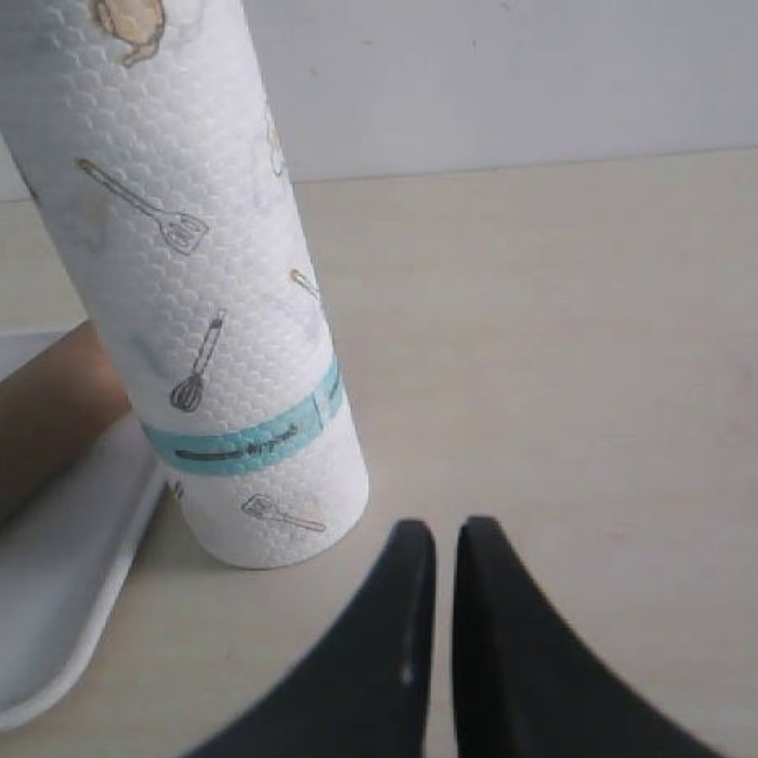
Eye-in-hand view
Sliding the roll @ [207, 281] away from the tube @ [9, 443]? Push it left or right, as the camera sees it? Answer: right
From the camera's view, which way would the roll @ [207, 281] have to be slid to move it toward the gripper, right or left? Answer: right
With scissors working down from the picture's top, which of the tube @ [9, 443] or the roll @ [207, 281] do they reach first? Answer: the roll
